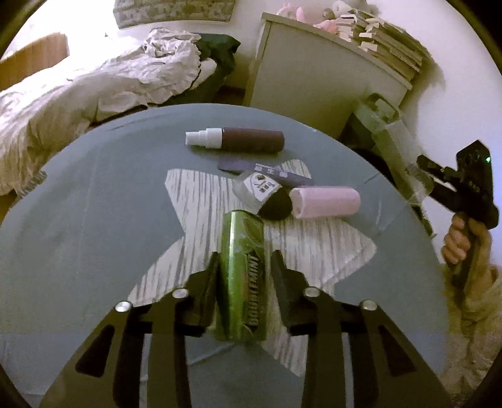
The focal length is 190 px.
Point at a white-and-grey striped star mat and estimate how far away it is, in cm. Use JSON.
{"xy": [204, 213], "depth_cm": 14.8}
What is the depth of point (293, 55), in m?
0.44
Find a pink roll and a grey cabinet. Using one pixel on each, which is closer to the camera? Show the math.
Pink roll: pixel (325, 202), depth ~ 15.3 cm
Grey cabinet: pixel (314, 69), depth ~ 47.0 cm
Compare the depths: 15.3 < 47.0
Answer: pink roll
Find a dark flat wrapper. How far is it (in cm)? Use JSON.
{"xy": [267, 171], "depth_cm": 18.2}
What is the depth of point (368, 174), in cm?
23.9
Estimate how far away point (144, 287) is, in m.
0.10
